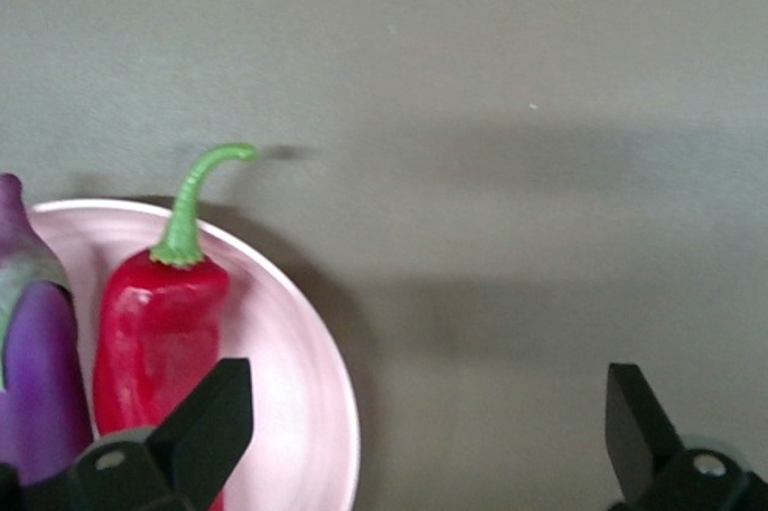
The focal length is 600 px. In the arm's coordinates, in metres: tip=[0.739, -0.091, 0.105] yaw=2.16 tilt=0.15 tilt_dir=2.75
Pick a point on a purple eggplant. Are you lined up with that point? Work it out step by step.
Purple eggplant: pixel (28, 375)
Going straight down, the gripper lands at: (415, 308)
Offset right in the picture ≈ -0.134 m
Offset up in the picture ≈ -0.006 m
Picture right, in the arm's axes = (cos(yaw), sin(yaw)) = (cos(2.16), sin(2.16)) = (-0.556, 0.831)
Picture up, in the arm's axes = (-sin(yaw), cos(yaw)) = (-0.831, -0.556)
Move = offset right · picture right + offset up · picture up = -0.134 · (-0.556, 0.831) + (-0.006) · (-0.831, -0.556) = (0.079, -0.108) m
New position = tip + move = (0.739, -0.091) + (0.079, -0.108) = (0.818, -0.199) m
Length of the move = √(0.079² + (-0.108)²) = 0.134 m
Lined up (within 0.02 m)? 0.134 ≥ 0.02, so no
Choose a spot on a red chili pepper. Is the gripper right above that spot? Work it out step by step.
Red chili pepper: pixel (153, 336)
Going straight down, the gripper lands at: (415, 308)
Offset right in the picture ≈ -0.095 m
Offset up in the picture ≈ 0.005 m (measured parallel to the ground, though from here the point appears below the landing spot)
Picture right, in the arm's axes = (cos(yaw), sin(yaw)) = (cos(2.16), sin(2.16)) = (-0.556, 0.831)
Picture up, in the arm's axes = (-sin(yaw), cos(yaw)) = (-0.831, -0.556)
Move = offset right · picture right + offset up · picture up = -0.095 · (-0.556, 0.831) + 0.005 · (-0.831, -0.556) = (0.049, -0.082) m
New position = tip + move = (0.739, -0.091) + (0.049, -0.082) = (0.788, -0.173) m
Length of the move = √(0.049² + (-0.082)²) = 0.096 m
Lined up (within 0.02 m)? 0.096 ≥ 0.02, so no
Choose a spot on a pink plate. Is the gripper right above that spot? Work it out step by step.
Pink plate: pixel (302, 365)
Going straight down, the gripper lands at: (415, 308)
Offset right in the picture ≈ -0.048 m
Offset up in the picture ≈ -0.020 m
Picture right, in the arm's axes = (cos(yaw), sin(yaw)) = (cos(2.16), sin(2.16)) = (-0.556, 0.831)
Picture up, in the arm's axes = (-sin(yaw), cos(yaw)) = (-0.831, -0.556)
Move = offset right · picture right + offset up · picture up = -0.048 · (-0.556, 0.831) + (-0.020) · (-0.831, -0.556) = (0.043, -0.029) m
New position = tip + move = (0.739, -0.091) + (0.043, -0.029) = (0.782, -0.120) m
Length of the move = √(0.043² + (-0.029)²) = 0.052 m
Lined up (within 0.02 m)? 0.052 ≥ 0.02, so no
